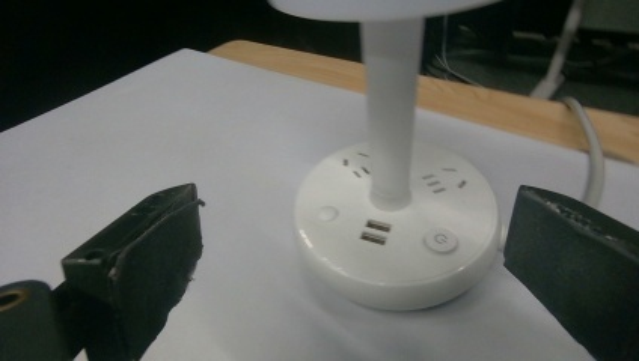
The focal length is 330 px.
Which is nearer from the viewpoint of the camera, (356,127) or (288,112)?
(356,127)

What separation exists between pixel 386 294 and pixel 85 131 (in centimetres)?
37.6

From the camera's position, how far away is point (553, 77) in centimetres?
137.8

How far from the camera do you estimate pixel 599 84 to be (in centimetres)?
138.6

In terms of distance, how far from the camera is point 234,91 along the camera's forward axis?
15.31 inches

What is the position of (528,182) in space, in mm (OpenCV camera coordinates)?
(144, 2, 224)

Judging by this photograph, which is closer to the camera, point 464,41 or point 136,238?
point 136,238

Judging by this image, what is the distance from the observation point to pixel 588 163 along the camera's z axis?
0.752 ft

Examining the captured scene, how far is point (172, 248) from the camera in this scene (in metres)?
0.073

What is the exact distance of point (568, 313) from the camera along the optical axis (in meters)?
0.070

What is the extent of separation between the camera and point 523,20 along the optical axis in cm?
172.1

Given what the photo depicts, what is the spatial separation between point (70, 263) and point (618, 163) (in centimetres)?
30.4

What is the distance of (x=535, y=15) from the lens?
1681 mm

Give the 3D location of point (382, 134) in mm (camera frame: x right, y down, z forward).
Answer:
(29, -21, 153)

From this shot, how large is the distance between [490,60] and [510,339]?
1797 mm

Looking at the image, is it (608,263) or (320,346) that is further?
(320,346)

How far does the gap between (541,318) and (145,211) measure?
7.19 inches

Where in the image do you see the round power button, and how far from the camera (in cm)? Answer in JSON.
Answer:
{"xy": [440, 242], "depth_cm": 16.2}
